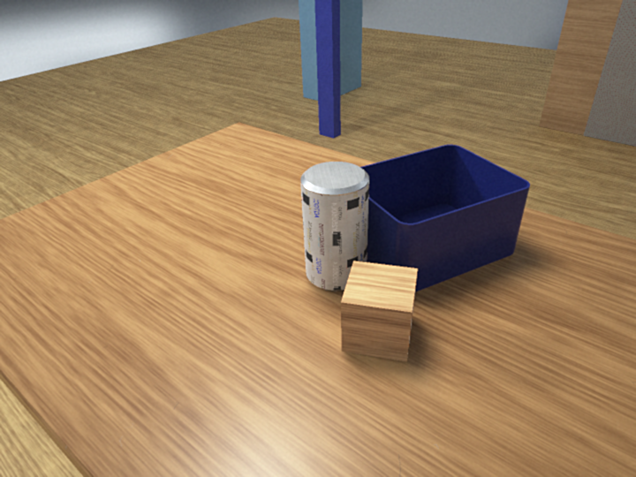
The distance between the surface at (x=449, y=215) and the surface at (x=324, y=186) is 12.6 cm.
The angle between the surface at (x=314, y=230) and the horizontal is 90 degrees.
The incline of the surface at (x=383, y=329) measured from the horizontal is 90 degrees.
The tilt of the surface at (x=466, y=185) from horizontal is 90 degrees.
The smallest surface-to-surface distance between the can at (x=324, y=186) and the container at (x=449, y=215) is 0.4 cm.
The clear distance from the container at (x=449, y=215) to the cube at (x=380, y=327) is 3.0 cm.
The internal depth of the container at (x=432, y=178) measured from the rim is 8.4 cm.
